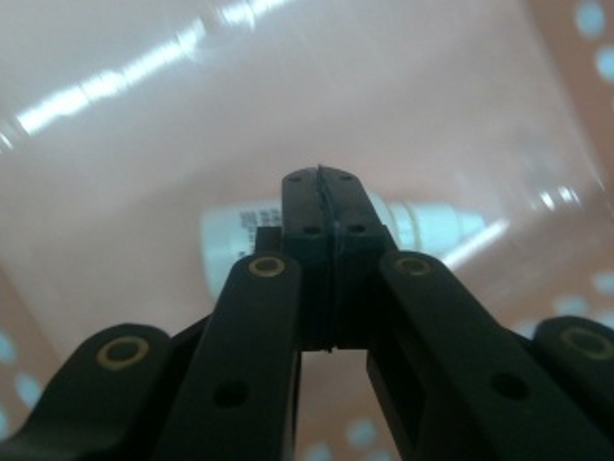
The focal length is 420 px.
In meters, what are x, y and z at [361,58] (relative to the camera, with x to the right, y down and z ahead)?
(0.018, -0.058, 0.140)

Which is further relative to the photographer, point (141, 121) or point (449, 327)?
point (141, 121)

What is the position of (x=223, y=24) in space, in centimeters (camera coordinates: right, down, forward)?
(-2.7, -6.7, 13.4)

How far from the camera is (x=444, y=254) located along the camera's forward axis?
14.5cm

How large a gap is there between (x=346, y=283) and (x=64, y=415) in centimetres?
5.3

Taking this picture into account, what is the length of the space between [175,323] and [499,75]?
0.456ft

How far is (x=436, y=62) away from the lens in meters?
0.143

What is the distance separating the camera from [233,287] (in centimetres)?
7.1

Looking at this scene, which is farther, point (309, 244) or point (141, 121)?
point (141, 121)

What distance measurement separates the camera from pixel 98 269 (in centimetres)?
13.3

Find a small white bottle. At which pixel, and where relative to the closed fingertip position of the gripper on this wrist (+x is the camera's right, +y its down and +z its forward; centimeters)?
(225, 239), offset (-2.6, 0.7, 1.3)

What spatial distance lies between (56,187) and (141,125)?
0.033 metres

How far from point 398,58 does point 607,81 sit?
0.064 m

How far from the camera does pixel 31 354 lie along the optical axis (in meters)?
0.119

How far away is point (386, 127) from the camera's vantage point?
0.467ft

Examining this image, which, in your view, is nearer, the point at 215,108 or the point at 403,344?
the point at 403,344

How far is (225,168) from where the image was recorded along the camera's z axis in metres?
0.137

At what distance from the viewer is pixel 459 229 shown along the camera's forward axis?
0.481 ft
